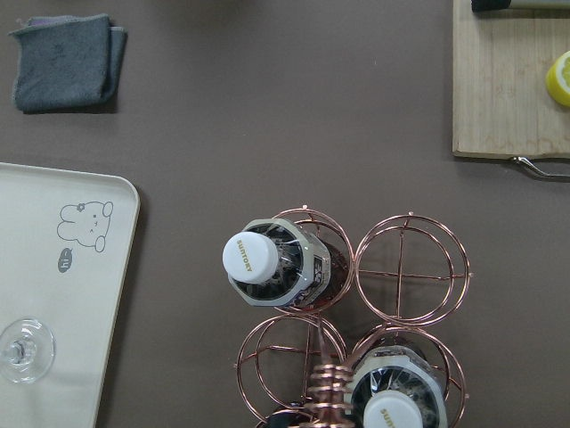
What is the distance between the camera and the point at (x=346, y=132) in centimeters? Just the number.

47.8

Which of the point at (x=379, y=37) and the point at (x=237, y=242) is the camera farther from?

point at (x=379, y=37)

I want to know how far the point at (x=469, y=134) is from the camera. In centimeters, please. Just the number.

45.2

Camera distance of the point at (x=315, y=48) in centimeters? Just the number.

50.1

